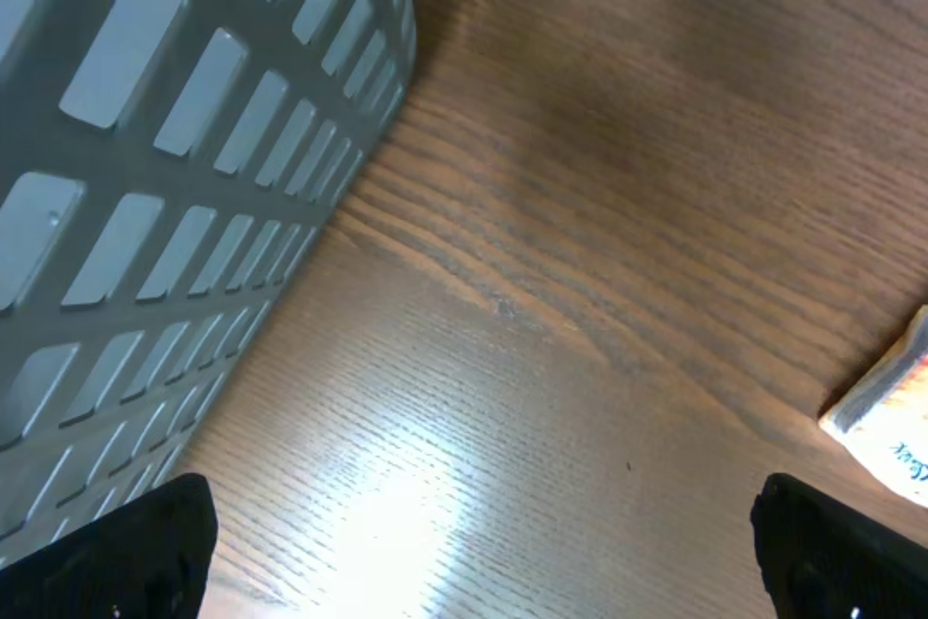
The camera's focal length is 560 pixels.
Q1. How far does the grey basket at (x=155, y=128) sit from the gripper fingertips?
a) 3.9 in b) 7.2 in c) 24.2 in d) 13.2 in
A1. a

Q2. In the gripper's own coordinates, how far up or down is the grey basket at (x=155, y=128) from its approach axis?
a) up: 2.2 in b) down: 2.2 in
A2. a

